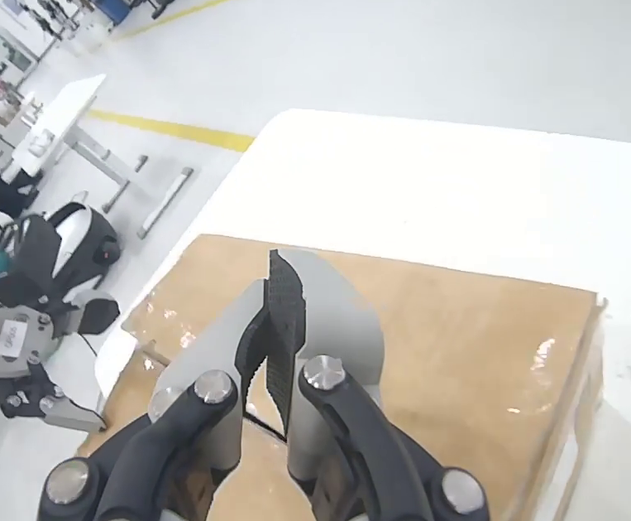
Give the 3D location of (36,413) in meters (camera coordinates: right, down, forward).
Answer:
(-0.222, 0.121, 0.285)

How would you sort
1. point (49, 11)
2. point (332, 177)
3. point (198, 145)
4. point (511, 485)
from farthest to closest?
point (49, 11) → point (198, 145) → point (332, 177) → point (511, 485)

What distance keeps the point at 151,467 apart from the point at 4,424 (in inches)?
100.76

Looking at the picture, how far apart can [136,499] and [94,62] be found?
254.46 inches

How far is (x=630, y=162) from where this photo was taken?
356 millimetres

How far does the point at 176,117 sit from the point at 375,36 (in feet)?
4.917

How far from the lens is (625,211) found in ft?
1.108

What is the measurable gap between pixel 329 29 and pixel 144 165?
4.712ft

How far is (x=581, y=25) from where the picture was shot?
1.258m

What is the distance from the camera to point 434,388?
0.600 feet

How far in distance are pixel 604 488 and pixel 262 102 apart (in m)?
2.156

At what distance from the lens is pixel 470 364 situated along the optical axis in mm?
181

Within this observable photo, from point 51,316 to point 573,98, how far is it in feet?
4.407

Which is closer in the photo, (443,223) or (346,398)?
(346,398)

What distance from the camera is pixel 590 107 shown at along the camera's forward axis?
1106 millimetres

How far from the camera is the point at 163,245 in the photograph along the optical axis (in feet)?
6.376

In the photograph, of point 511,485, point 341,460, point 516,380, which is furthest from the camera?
point 516,380

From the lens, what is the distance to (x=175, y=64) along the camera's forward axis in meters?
3.266

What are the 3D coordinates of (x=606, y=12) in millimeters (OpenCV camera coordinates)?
(869, -741, 1229)

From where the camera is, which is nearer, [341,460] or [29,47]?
[341,460]

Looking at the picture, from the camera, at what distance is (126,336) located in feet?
2.128

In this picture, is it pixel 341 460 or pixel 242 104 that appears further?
pixel 242 104

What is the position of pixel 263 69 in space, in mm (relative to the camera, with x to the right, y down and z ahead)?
(-313, -1088, 2295)
